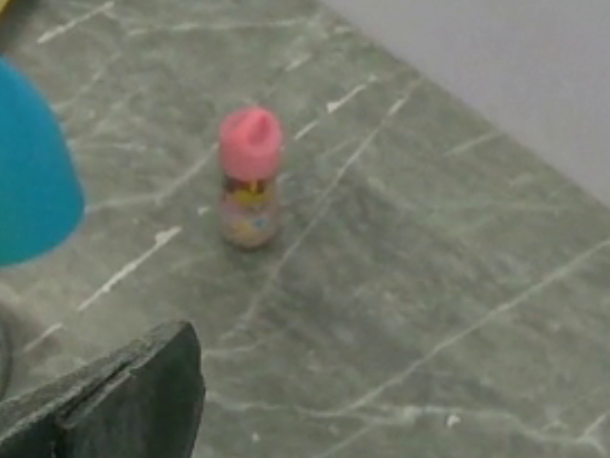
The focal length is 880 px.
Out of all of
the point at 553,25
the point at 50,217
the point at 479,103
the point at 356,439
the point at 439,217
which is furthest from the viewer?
the point at 479,103

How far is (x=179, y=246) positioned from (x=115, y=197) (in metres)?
0.069

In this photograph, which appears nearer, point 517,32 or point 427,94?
point 517,32

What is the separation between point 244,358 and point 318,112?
0.244 m

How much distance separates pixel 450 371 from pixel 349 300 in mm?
96

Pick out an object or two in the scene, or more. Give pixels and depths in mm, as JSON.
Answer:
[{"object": "small pink-capped bottle", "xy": [251, 175], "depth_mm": 625}]

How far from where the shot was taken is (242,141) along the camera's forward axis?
23.83 inches

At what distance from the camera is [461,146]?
2.556 ft

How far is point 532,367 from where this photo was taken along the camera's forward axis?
661 millimetres

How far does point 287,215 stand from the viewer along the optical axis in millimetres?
728

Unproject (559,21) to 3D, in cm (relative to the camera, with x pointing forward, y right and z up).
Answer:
(67.1, 19.9, 16.4)

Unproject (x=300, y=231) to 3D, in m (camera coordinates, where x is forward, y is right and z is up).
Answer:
(0.721, -0.002, -0.002)

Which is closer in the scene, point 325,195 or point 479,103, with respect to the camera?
point 325,195

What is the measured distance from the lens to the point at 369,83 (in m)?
0.814

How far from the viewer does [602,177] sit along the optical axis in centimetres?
73.9

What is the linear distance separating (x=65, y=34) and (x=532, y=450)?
536 mm

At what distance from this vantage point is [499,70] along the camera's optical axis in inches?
29.57

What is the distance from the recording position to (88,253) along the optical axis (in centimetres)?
69.9
